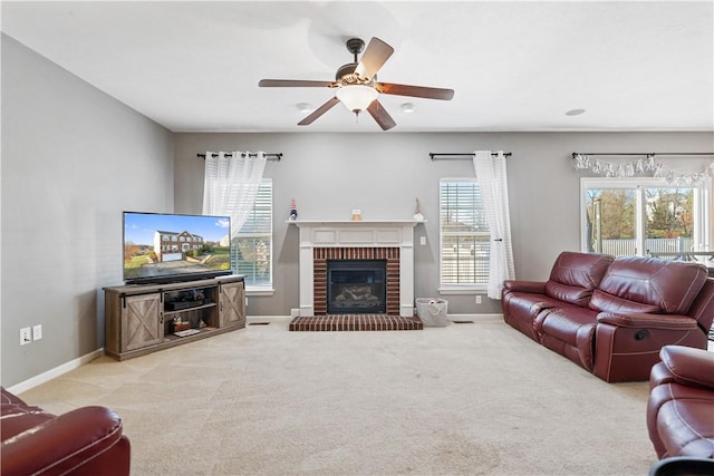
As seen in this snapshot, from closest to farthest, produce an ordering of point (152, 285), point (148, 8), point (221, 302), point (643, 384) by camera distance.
point (148, 8) < point (643, 384) < point (152, 285) < point (221, 302)

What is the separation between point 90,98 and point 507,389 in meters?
4.68

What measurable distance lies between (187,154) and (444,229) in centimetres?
388

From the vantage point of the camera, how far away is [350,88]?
91.6 inches

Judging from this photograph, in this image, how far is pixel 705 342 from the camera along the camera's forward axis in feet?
8.83

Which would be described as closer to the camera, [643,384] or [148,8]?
[148,8]

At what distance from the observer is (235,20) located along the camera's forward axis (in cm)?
232

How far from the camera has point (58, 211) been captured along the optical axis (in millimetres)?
2938

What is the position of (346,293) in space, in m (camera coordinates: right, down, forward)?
(-0.16, 0.82, 4.85)

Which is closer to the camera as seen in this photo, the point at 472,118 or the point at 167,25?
the point at 167,25

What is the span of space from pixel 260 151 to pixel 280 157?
31 cm

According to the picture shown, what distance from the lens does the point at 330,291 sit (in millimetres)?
4805

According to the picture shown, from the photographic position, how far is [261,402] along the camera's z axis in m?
2.39

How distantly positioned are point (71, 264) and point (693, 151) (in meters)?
7.89

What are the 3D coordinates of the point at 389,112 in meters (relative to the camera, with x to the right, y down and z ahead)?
(0.40, -1.53, 4.01)

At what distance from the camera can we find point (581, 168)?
4809 millimetres

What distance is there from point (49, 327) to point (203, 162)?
8.91 feet

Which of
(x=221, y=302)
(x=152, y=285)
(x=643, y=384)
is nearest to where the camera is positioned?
(x=643, y=384)

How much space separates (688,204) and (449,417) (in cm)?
541

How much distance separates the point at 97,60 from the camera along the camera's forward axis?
284 centimetres

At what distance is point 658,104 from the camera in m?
3.83

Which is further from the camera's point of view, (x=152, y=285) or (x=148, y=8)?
(x=152, y=285)

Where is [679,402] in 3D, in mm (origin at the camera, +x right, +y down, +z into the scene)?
(1425, 729, 1458)
